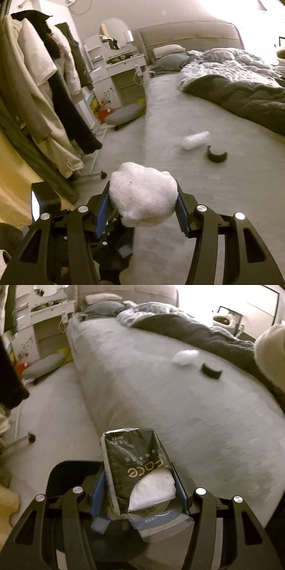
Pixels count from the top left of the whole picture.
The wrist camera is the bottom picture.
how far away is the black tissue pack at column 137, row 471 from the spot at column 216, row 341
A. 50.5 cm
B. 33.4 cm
A. 50.5 cm
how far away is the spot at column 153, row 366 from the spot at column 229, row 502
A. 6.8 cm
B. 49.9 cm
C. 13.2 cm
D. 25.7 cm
D. 25.7 cm
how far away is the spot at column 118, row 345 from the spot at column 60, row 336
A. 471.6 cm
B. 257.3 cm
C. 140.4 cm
C. 140.4 cm
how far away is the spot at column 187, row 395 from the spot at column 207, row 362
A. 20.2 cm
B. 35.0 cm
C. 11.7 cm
A. 20.2 cm
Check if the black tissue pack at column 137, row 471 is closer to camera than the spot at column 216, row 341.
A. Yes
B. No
A. Yes
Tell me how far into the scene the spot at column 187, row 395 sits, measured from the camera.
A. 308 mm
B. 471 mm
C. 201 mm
C. 201 mm
